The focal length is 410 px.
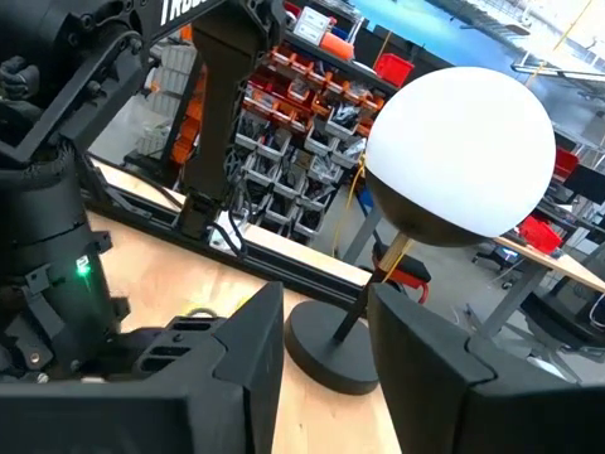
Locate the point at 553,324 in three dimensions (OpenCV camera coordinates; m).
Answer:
(1.683, 0.657, 2.777)

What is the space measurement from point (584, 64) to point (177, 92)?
400.1 centimetres

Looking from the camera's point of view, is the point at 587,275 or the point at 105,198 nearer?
the point at 105,198

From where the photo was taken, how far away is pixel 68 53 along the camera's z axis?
0.499ft

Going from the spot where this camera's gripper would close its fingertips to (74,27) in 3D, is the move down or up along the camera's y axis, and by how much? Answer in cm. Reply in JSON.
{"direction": "up", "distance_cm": 9.5}

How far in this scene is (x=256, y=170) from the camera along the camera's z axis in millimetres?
2233

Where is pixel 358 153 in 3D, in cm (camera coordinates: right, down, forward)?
(30.2, -40.2, 223.6)

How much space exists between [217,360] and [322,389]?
18.56 inches

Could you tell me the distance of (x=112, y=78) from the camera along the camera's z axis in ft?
0.538

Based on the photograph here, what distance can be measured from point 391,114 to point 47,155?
37.0cm

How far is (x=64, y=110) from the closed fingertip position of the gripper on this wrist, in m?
0.119

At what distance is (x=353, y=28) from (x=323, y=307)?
3.435m

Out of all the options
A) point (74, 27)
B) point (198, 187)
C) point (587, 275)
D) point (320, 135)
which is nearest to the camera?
point (74, 27)

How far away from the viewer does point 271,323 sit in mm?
79

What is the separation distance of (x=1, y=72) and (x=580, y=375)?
3.544m

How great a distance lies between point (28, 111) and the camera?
15.2 cm

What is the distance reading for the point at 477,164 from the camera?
0.403 meters

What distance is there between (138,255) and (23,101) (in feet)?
1.426

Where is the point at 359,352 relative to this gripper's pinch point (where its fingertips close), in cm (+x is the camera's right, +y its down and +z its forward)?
(7.1, 15.1, 44.3)

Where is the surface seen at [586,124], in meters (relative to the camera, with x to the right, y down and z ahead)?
(3.284, -1.189, 4.819)

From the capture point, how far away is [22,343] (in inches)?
6.15

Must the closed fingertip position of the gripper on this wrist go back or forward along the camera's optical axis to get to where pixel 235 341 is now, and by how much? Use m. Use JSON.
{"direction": "back", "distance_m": 0.040}

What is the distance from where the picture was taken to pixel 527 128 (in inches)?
15.86

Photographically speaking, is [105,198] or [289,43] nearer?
[105,198]

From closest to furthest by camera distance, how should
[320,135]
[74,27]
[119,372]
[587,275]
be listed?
[74,27] < [119,372] < [320,135] < [587,275]

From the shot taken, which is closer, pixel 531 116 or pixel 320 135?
pixel 531 116

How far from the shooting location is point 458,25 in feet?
14.109
